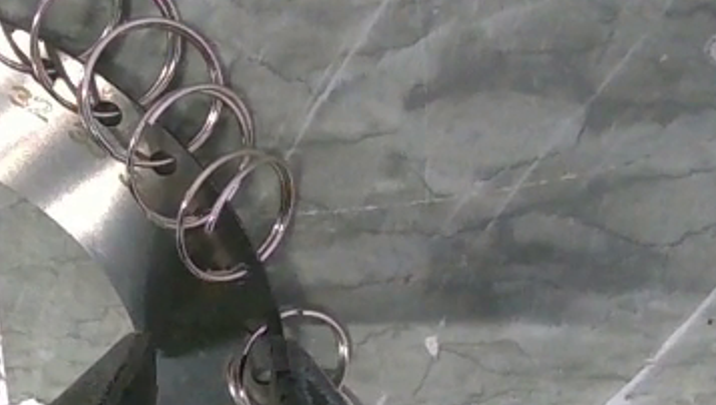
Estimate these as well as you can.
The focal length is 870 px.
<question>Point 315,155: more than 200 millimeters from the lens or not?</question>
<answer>No.</answer>
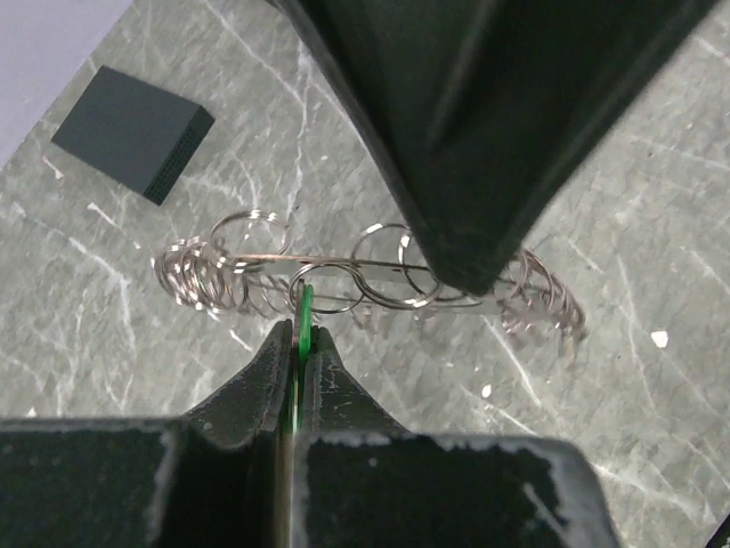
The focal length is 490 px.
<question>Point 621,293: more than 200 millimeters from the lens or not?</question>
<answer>Yes.</answer>
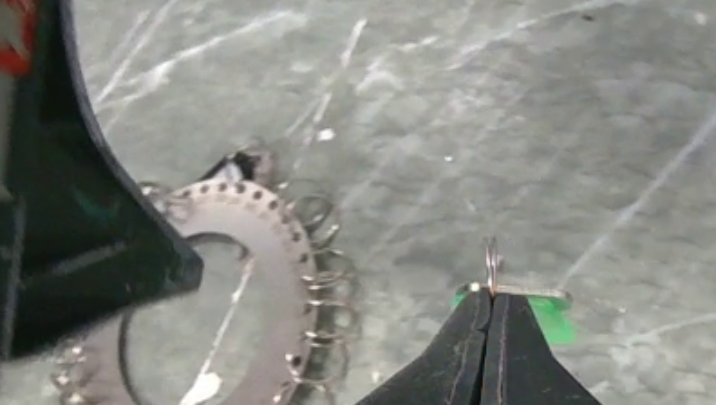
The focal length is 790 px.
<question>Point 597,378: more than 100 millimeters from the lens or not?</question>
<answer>Yes.</answer>
